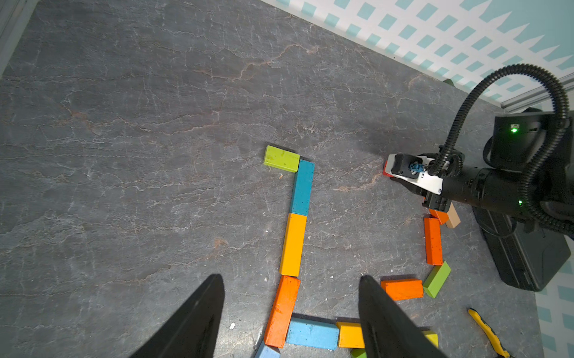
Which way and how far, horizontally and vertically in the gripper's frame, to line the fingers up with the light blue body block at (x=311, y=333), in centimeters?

right 3.5 cm; down 25.6 cm

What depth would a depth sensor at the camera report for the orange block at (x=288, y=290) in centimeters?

30.7 cm

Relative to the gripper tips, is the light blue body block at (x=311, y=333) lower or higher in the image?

lower

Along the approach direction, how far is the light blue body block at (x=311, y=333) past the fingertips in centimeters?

10.8 cm

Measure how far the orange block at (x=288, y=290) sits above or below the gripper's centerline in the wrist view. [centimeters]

down 20.0 cm

